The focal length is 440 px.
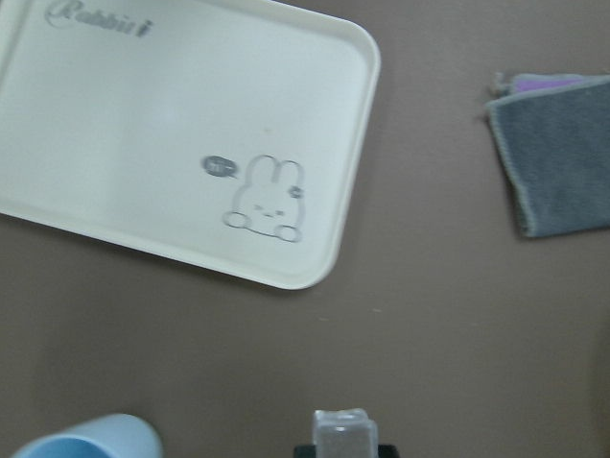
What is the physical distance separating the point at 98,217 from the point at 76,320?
8.0cm

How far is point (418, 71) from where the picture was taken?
14.39 inches

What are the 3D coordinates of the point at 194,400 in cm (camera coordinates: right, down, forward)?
(-8.2, 12.7, 32.9)

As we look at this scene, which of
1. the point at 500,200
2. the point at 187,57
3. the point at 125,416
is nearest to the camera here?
the point at 125,416

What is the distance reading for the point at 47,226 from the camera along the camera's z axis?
1.155 feet

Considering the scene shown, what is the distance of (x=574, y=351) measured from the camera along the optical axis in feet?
1.079

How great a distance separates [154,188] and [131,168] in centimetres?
2.6

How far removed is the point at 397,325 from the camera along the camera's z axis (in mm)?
335

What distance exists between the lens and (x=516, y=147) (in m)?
0.353

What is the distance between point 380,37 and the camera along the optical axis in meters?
0.371

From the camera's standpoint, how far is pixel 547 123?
35.4 cm

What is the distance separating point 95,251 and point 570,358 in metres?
0.370

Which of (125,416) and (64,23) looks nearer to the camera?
(125,416)

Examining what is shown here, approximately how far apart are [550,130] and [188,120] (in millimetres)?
292

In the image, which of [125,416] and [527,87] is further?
[527,87]

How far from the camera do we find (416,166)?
353mm

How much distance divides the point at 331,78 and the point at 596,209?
0.232 metres

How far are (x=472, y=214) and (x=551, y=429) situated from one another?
0.166 metres

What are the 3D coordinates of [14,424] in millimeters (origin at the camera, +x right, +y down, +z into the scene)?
(-215, 145, 328)

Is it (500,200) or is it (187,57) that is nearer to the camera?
(500,200)

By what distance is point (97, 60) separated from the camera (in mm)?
373

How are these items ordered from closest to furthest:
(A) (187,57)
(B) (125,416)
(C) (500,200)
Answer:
(B) (125,416)
(C) (500,200)
(A) (187,57)

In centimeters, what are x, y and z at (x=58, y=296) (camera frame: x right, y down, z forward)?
(-19.0, 5.2, 34.3)
